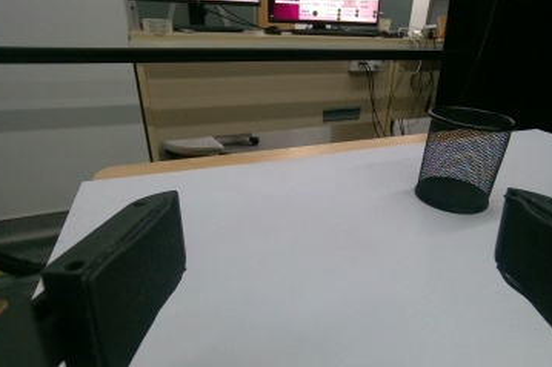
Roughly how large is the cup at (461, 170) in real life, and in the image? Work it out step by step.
Physical span ≈ 12.3 cm
Endpoints: (454, 213), (473, 110)
Span in the image = √((473 - 454)² + (213 - 110)²) = 105 px
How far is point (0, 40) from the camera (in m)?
1.059
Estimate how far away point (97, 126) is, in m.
1.259
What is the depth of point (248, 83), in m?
1.442
